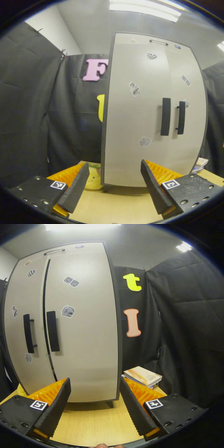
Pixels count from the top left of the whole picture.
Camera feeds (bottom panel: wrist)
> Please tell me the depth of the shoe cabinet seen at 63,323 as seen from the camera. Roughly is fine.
Depth: 29 centimeters.
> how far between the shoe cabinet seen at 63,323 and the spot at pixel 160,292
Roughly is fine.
It comes to 97 centimeters.
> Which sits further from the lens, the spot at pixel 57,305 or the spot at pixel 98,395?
The spot at pixel 98,395 is the more distant one.
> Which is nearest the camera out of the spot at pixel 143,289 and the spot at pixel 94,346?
I'd say the spot at pixel 94,346.
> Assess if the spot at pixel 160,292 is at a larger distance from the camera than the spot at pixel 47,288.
yes
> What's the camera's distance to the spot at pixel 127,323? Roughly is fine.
94 centimeters or so.
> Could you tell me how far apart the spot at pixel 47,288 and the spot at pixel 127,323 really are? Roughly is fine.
Roughly 78 centimeters in a straight line.
